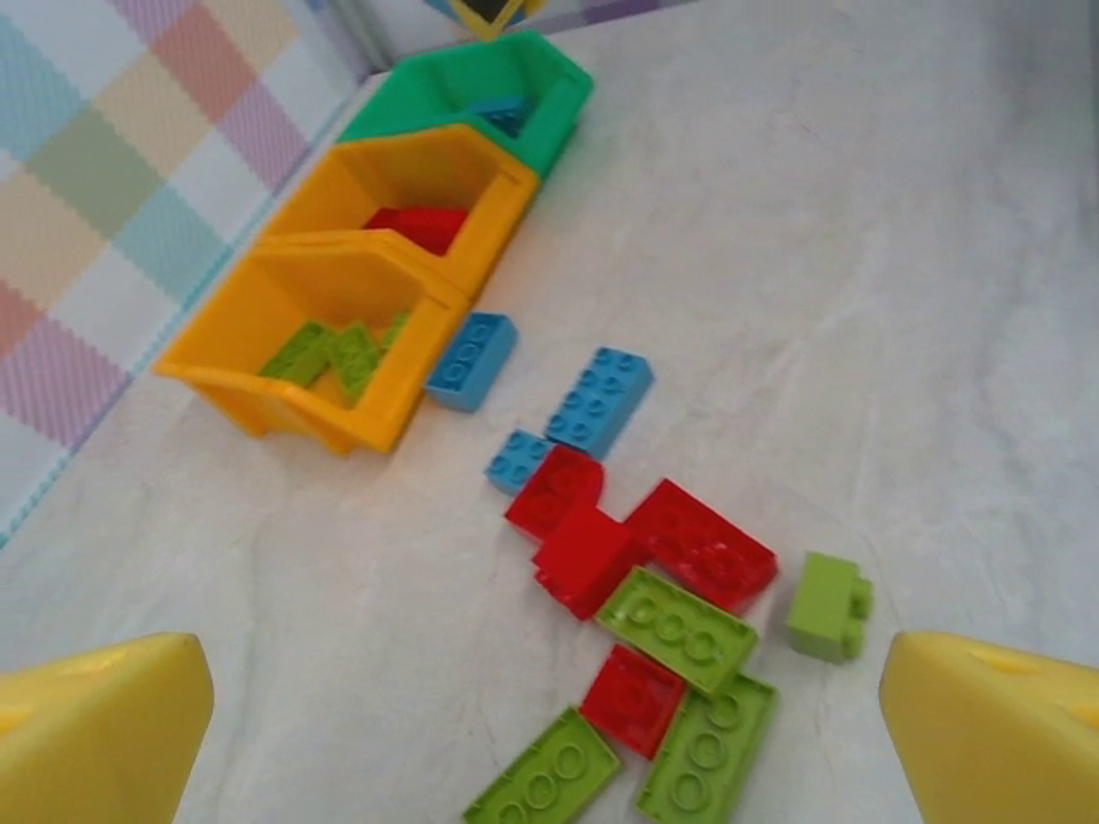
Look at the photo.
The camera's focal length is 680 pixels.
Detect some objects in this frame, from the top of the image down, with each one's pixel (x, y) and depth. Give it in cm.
- green plastic bin: [428, 90]; 60.8 cm
- blue toy brick: [509, 115]; 56.9 cm
- orange plastic bin: [452, 165]; 51.0 cm
- red toy brick: [433, 229]; 50.5 cm
- orange plastic bin: [272, 290]; 50.4 cm
- green toy brick: [352, 352]; 46.6 cm
- green toy brick: [303, 357]; 48.4 cm
- blue toy brick: [461, 380]; 41.2 cm
- blue toy brick: [613, 383]; 36.6 cm
- blue toy brick: [522, 452]; 36.4 cm
- red toy brick: [567, 478]; 34.1 cm
- red toy brick: [589, 553]; 29.9 cm
- red toy brick: [718, 562]; 28.8 cm
- green toy brick: [831, 605]; 24.8 cm
- green toy brick: [698, 641]; 27.3 cm
- red toy brick: [632, 699]; 26.6 cm
- green toy brick: [570, 763]; 27.2 cm
- green toy brick: [698, 775]; 24.8 cm

